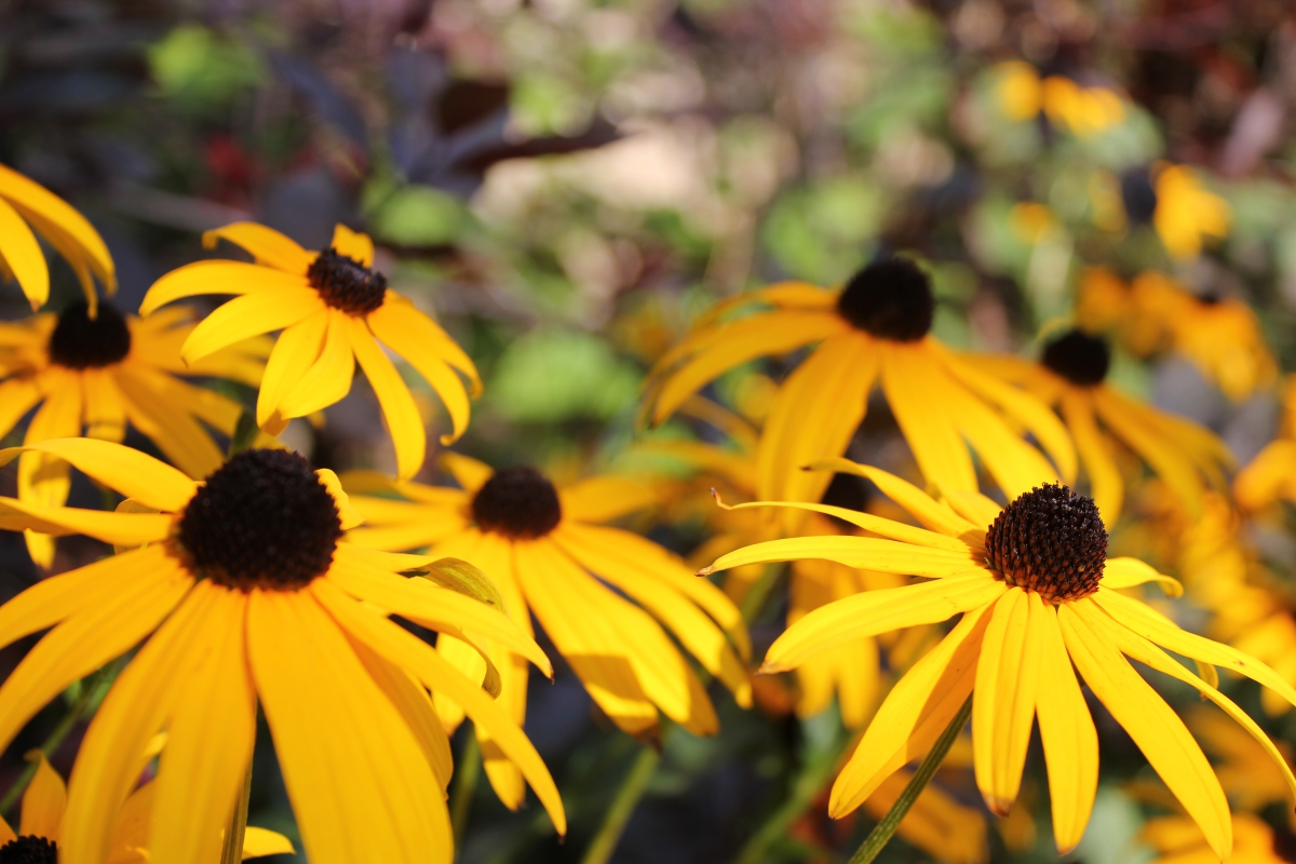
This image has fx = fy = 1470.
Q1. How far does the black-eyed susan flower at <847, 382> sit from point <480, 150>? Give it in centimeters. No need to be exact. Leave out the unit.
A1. 10

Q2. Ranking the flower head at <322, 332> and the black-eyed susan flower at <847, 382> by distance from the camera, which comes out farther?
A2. black-eyed susan flower

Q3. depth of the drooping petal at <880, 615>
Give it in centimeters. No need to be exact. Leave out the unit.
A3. 18

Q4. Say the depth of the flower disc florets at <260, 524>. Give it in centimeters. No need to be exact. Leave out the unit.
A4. 17

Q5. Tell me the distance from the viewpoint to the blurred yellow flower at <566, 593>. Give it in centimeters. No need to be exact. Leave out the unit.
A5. 22

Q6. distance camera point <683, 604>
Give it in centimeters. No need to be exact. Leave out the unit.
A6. 22

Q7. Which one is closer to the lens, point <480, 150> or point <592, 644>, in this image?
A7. point <592, 644>

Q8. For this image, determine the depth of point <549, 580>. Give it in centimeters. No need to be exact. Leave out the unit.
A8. 22

